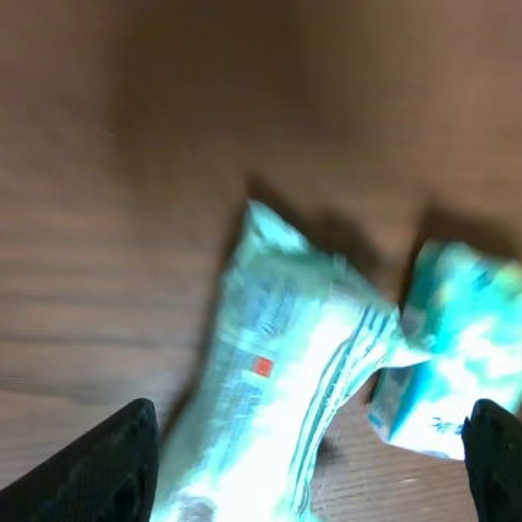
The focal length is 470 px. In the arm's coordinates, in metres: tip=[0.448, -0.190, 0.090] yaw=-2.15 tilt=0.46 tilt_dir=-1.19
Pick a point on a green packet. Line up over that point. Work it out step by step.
Green packet: at (309, 334)
Going straight down, the gripper lands at: (257, 354)
Gap right in the picture ~ 0.016 m
Gap up in the picture ~ 0.007 m
Picture right, in the arm's axes = (cos(yaw), sin(yaw)) = (cos(-2.15), sin(-2.15)) = (-0.547, -0.837)
Picture up, in the arm's axes = (-sin(yaw), cos(yaw)) = (0.837, -0.547)
Move = gap right * picture right + gap up * picture up = 0.016 * (-0.547, -0.837) + 0.007 * (0.837, -0.547) = (-0.003, -0.017) m
New position = tip + move = (0.448, -0.190) + (-0.003, -0.017) = (0.445, -0.207) m
Length of the move = sqrt((-0.003)**2 + (-0.017)**2) = 0.017 m
Lined up before moving (within 0.02 m)? 0.017 < 0.02, so yes
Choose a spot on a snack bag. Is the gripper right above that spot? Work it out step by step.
Snack bag: at (483, 311)
Going straight down, the gripper lands at: (257, 354)
Gap right in the picture ~ 0.079 m
Gap up in the picture ~ 0.012 m
Picture right, in the arm's axes = (cos(yaw), sin(yaw)) = (cos(-2.15), sin(-2.15)) = (-0.547, -0.837)
Picture up, in the arm's axes = (-sin(yaw), cos(yaw)) = (0.837, -0.547)
Move = gap right * picture right + gap up * picture up = 0.079 * (-0.547, -0.837) + 0.012 * (0.837, -0.547) = (-0.033, -0.073) m
New position = tip + move = (0.448, -0.190) + (-0.033, -0.073) = (0.415, -0.263) m
Length of the move = sqrt((-0.033)**2 + (-0.073)**2) = 0.080 m
Lined up (within 0.02 m)? 0.080 >= 0.02, so no
